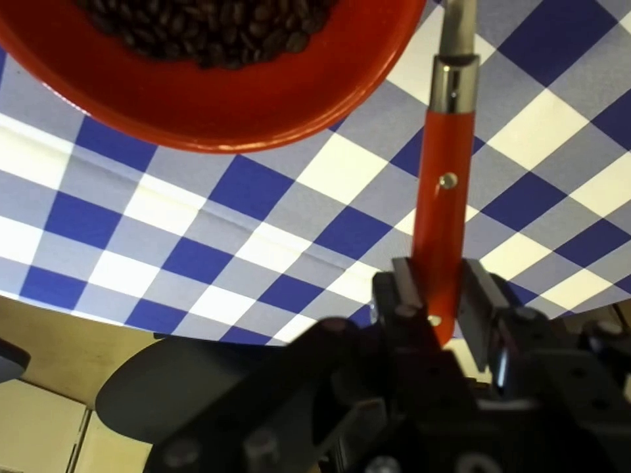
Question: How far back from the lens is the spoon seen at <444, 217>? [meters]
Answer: approx. 0.148 meters

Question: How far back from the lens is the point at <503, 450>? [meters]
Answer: approx. 0.073 meters

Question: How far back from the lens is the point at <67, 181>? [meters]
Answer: approx. 0.310 meters

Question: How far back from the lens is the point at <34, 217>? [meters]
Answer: approx. 0.333 meters

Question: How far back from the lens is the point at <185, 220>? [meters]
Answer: approx. 0.335 meters

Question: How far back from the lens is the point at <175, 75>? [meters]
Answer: approx. 0.226 meters

